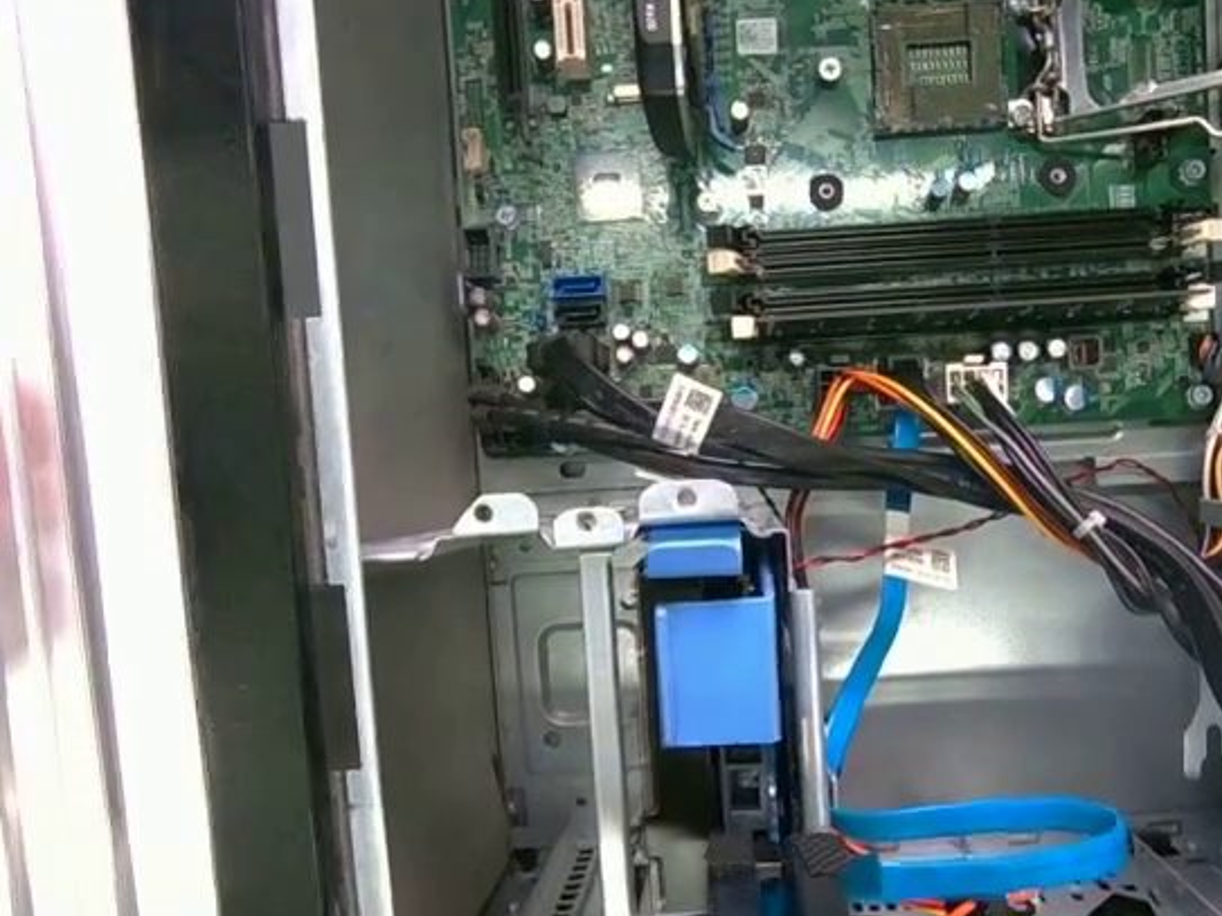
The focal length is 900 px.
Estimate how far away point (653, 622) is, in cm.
15.9
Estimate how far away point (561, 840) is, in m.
0.316
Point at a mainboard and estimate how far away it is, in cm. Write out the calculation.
Position in the image: (757, 187)
Edges: (462, 202), (1211, 202)
Size in the image = 1211 − 462 = 749 px
Actual size ≈ 24.4 cm
Distance from the camera = focal length × actual size ÷ size in the image = 900 × 24.4 ÷ 749 = 29.3 cm
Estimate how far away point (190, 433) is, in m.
0.142
